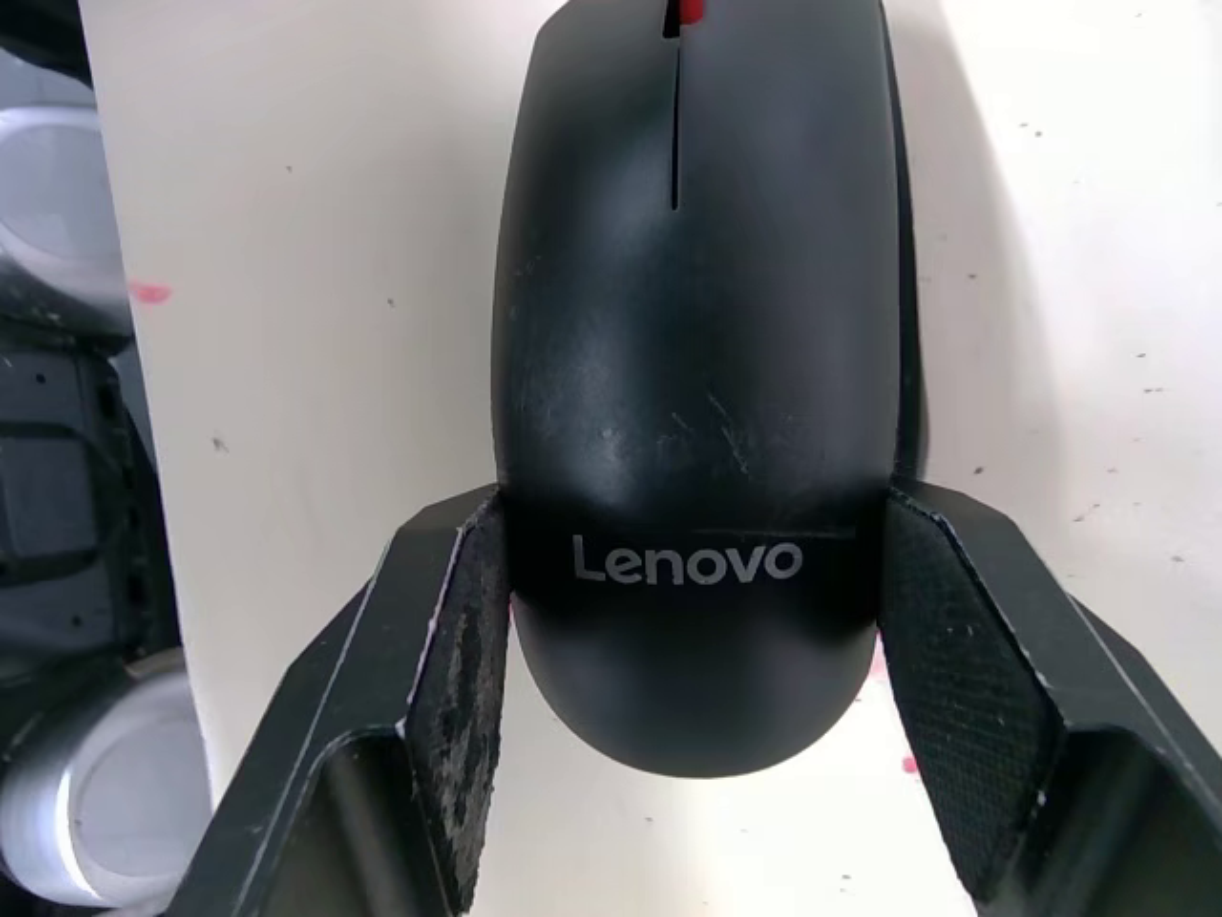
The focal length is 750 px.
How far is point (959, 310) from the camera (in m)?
0.116
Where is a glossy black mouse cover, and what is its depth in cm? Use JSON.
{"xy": [697, 333], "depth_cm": 8.3}
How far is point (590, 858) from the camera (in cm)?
12.6
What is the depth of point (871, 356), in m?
0.087
